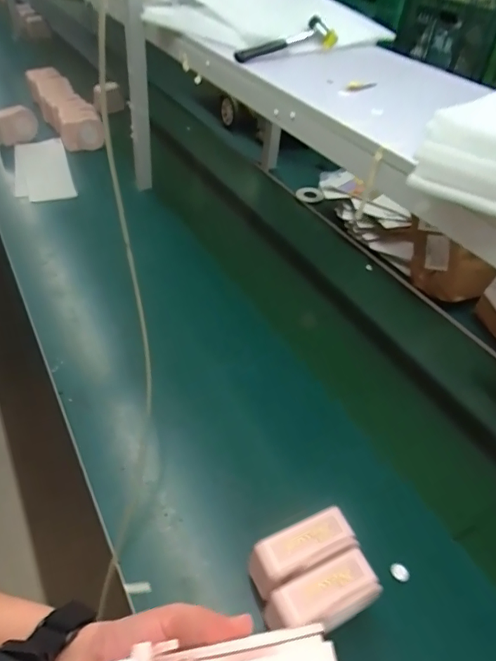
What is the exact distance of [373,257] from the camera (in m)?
1.20

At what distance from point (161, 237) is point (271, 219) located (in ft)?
1.09

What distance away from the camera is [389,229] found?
1.20 metres

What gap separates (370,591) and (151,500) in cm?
34.3

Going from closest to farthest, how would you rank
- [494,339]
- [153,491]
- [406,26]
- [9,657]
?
1. [9,657]
2. [153,491]
3. [494,339]
4. [406,26]

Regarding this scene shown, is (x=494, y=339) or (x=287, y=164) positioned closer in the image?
(x=494, y=339)

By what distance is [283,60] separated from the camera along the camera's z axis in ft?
2.85

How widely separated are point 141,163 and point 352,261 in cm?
63.7

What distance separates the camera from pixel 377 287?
1203 mm

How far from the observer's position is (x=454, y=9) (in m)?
1.59

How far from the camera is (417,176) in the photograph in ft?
1.67

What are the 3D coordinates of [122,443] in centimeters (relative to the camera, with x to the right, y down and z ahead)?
(-19.6, 17.6, 74.0)

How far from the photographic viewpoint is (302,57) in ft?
2.86

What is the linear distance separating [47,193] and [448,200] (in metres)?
1.32

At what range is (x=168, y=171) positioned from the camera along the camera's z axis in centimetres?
152.1

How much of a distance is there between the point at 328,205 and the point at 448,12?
897 mm

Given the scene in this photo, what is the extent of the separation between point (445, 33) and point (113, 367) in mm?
1589

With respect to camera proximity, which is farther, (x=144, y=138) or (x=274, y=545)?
(x=144, y=138)

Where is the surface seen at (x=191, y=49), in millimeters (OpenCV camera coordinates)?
(-107, -531, 897)

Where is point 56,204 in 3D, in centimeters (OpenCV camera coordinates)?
(-53.9, -35.5, 133.7)

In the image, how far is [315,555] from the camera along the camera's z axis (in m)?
0.57

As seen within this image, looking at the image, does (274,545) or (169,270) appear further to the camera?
(169,270)

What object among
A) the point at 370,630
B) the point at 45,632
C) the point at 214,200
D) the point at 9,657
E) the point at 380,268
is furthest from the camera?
the point at 214,200
